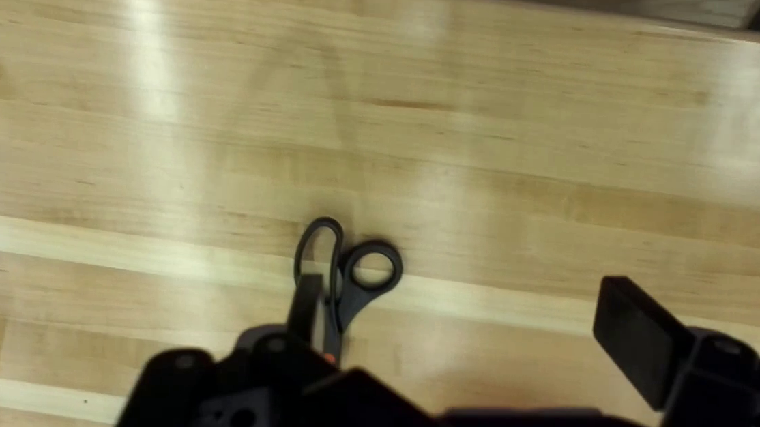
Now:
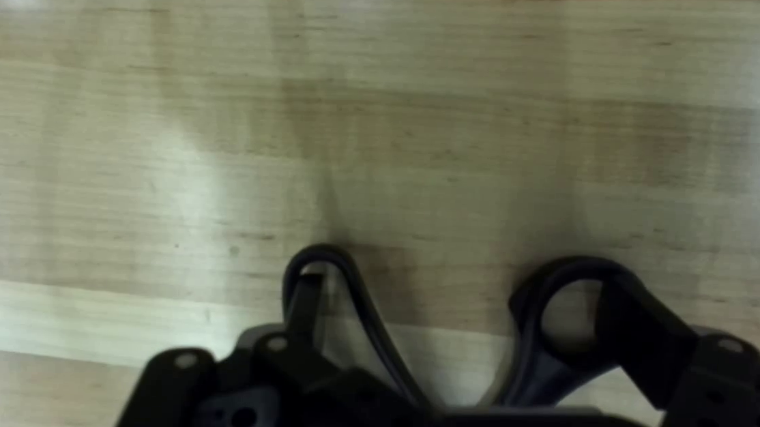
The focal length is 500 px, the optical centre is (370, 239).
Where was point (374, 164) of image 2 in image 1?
[299, 182]
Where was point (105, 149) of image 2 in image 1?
[153, 164]
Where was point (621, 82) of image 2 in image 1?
[424, 151]
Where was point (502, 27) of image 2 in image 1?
[366, 118]
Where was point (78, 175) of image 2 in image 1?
[138, 177]
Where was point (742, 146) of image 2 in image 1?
[479, 186]
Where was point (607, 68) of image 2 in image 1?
[417, 143]
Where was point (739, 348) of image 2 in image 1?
on the gripper
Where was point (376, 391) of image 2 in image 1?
on the gripper
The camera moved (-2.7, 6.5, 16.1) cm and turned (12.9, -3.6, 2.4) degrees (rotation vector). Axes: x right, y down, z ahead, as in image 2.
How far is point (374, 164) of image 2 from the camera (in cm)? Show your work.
In image 1: (299, 182)
Lens distortion: small
Corrected for the turn = (299, 182) rotated by (-12.9, 3.6, -2.4) degrees = (331, 297)
Shift in y = 297 - 164 = 133 px
Pixels from centre = 297 - 239 = 58 px
Depth = (focal length * move down - pixels from centre * move ahead) / shift = (500 * 6.5 - 58 * 16.1) / 133 = (3250 - 933.8) / 133 = 2316.2 / 133 = 17.4 cm
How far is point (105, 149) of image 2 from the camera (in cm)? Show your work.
In image 1: (153, 164)
Lens distortion: small
Corrected for the turn = (153, 164) rotated by (-12.9, 3.6, -2.4) degrees = (190, 286)
Shift in y = 286 - 149 = 137 px
Pixels from centre = 286 - 239 = 47 px
Depth = (focal length * move down - pixels from centre * move ahead) / shift = (500 * 6.5 - 47 * 16.1) / 137 = (3250 - 756.7) / 137 = 2493.3 / 137 = 18.2 cm
